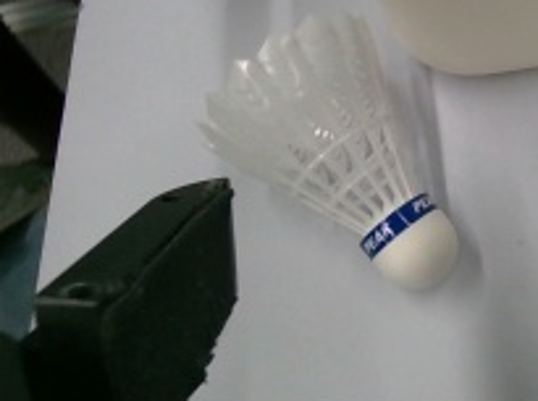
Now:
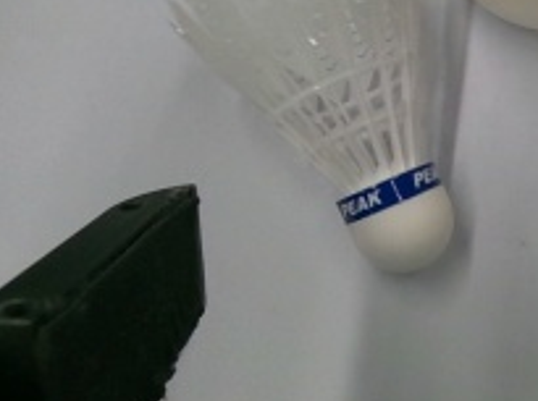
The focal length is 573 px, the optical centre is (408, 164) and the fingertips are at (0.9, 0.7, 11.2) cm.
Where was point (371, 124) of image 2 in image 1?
[369, 174]
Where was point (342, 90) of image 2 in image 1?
[341, 153]
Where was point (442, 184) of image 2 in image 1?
[439, 208]
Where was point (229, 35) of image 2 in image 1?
[249, 133]
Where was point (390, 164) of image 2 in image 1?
[392, 201]
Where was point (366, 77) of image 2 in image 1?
[356, 139]
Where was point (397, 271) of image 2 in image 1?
[420, 288]
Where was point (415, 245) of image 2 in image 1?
[429, 261]
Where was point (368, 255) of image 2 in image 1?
[393, 280]
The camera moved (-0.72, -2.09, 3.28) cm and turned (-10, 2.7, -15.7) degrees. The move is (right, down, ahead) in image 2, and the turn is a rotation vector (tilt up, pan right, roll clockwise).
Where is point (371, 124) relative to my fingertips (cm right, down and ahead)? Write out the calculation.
In image 1: (369, 174)
Lens distortion: small
Without the rotation = (369, 174) rotated by (10, -2.7, 15.7) degrees = (354, 59)
Parallax in y = 59 - 124 = -65 px
Pixels from centre = 59 - 164 = -105 px
Depth = (focal length · move down - pixels from centre · move ahead) / parallax = (573 · (-2.09) - (-105) · 3.28) / (-65) = (-1197.57 - (-344.4)) / (-65) = -853.17 / (-65) = 13.1 cm
Right of the camera = (x - centre x) · depth / focal length = (371 - 408) · 13.1 / 573 = -0.8 cm
Down from the camera = (y - centre y) · depth / focal length = (124 - 164) · 13.1 / 573 = -0.9 cm
From the fingertips = (right, down, depth) - fingertips = (-0.8, -0.9, 13.1) - (0.9, 0.7, 11.2) = (-1.7, -1.6, 1.9) cm
Is that point where the fingertips would close? no
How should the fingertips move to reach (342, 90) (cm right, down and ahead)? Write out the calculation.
In image 1: (341, 153)
Lens distortion: small
Without the rotation = (341, 153) rotated by (10, -2.7, 15.7) degrees = (332, 30)
Parallax in y = 30 - 90 = -60 px
Pixels from centre = 30 - 164 = -134 px
Depth = (focal length · move down - pixels from centre · move ahead) / parallax = (573 · (-2.09) - (-134) · 3.28) / (-60) = (-1197.57 - (-439.52)) / (-60) = -758.05 / (-60) = 12.6 cm
Right of the camera = (x - centre x) · depth / focal length = (342 - 408) · 12.6 / 573 = -1.5 cm
Down from the camera = (y - centre y) · depth / focal length = (90 - 164) · 12.6 / 573 = -1.6 cm
From the fingertips = (right, down, depth) - fingertips = (-1.5, -1.6, 12.6) - (0.9, 0.7, 11.2) = (-2.4, -2.3, 1.4) cm
Is that point where the fingertips would close? no
